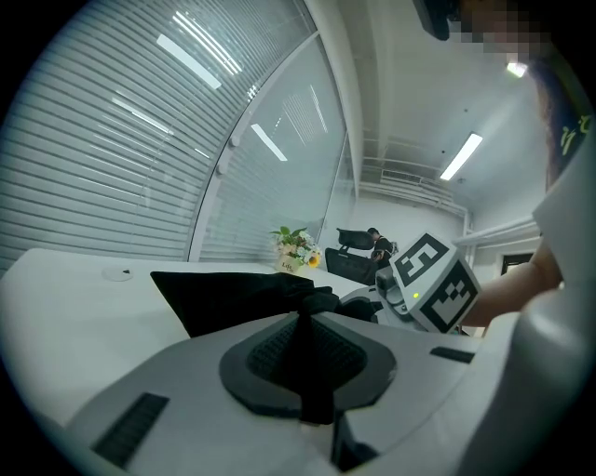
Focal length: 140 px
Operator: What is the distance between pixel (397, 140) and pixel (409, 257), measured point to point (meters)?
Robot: Roughly 3.339 m in a straight line.
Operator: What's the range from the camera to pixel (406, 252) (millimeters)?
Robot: About 133 mm from the camera.
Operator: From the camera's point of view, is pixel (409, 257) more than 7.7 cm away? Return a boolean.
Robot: true
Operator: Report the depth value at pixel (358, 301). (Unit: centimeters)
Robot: Somewhere near 17.9 cm.
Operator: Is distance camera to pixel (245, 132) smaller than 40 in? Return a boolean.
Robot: true
